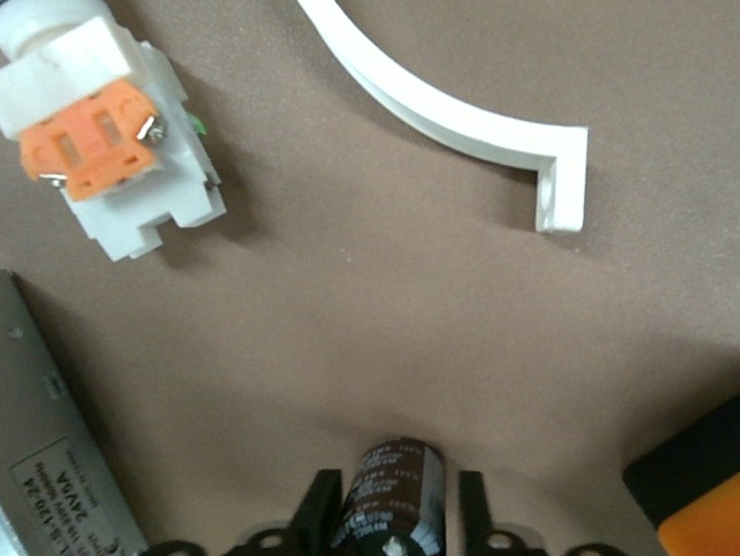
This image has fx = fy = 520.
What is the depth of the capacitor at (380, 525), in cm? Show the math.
True span ≈ 2.6 cm
Edges: (338, 525), (444, 525)
Apparent span = 444 - 338 = 106 px
Distance = focal length · true span / apparent span = 520 · 2.6 / 106 = 12.8 cm
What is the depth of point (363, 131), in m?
0.147
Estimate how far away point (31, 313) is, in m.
0.158
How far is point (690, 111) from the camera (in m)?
0.145
